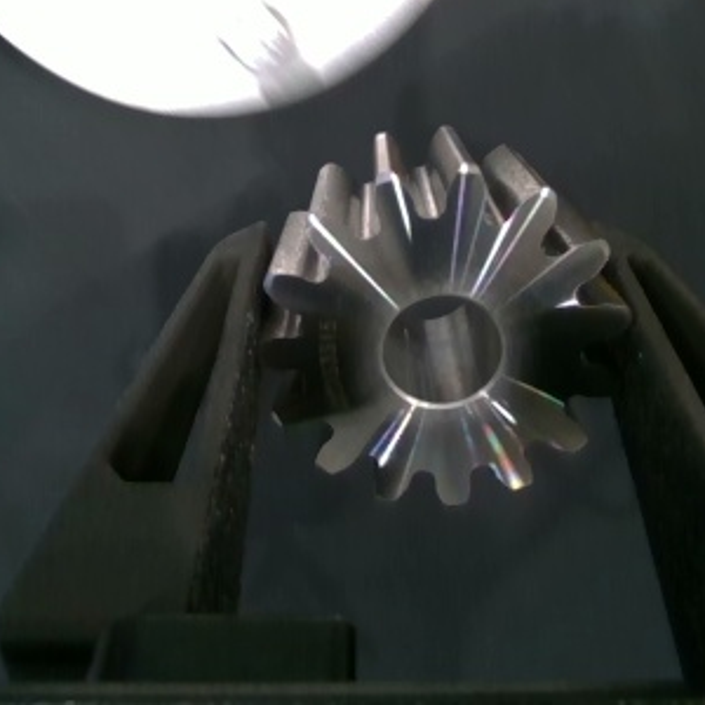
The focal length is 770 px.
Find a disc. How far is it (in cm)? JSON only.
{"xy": [207, 1], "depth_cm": 18.1}
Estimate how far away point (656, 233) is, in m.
0.204
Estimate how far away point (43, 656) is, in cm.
6.4
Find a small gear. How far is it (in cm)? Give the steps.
Position in the image: (431, 306)
Edges: (378, 486), (488, 186)
Size in the image = √((488 - 378)² + (486 - 186)²) = 320 px
Real size ≈ 4.5 cm
Depth = focal length × real size / size in the image = 770 × 4.5 / 320 = 10.8 cm
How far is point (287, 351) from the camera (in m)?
0.103
